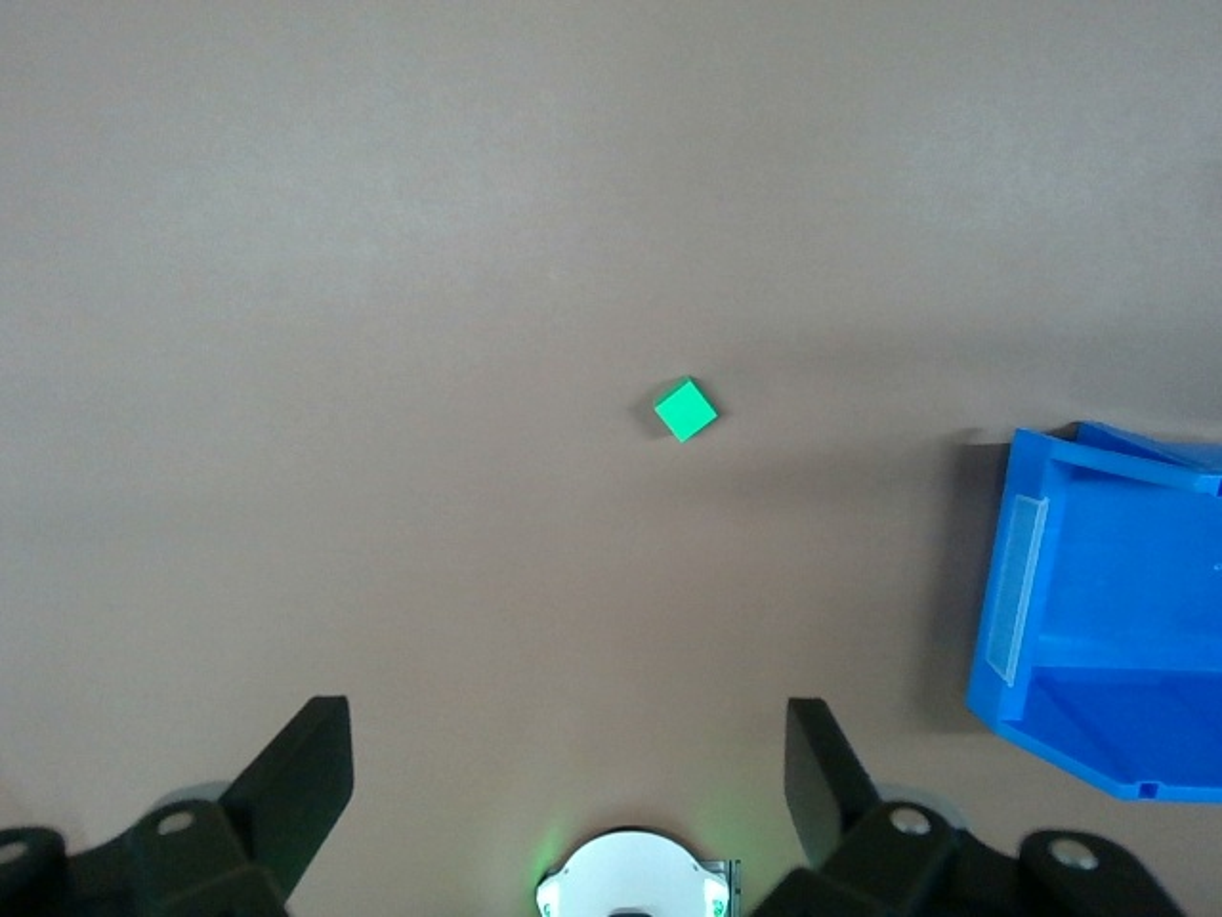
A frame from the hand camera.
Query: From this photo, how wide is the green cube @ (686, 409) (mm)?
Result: 41 mm
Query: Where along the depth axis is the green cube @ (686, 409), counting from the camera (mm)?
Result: 565 mm
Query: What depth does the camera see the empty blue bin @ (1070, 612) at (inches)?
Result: 24.8 in
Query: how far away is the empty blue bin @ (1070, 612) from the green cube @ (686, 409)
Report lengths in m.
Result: 0.381 m
